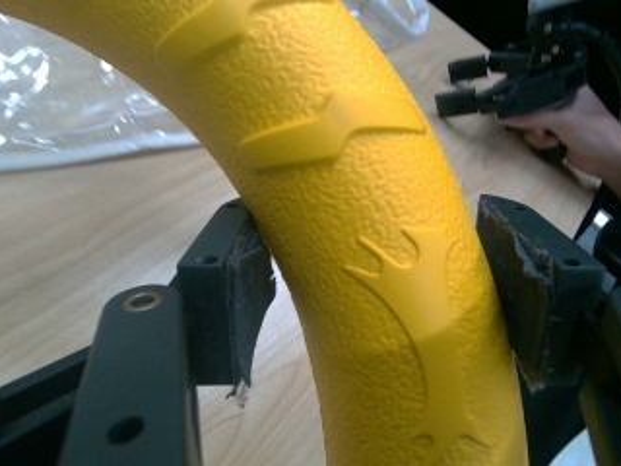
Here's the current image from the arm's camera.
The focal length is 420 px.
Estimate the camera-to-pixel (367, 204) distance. Approximately 7.5 cm
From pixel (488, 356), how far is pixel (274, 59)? Approximately 6.8 cm
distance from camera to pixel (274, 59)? Approximately 7.4 cm
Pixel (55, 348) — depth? Approximately 20.2 cm
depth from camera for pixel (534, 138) Approximately 40.9 cm
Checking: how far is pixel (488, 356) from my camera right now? Approximately 7.9 cm
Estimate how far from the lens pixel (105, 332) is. Approximately 6.8 cm
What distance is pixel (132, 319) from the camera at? Approximately 7.1 cm
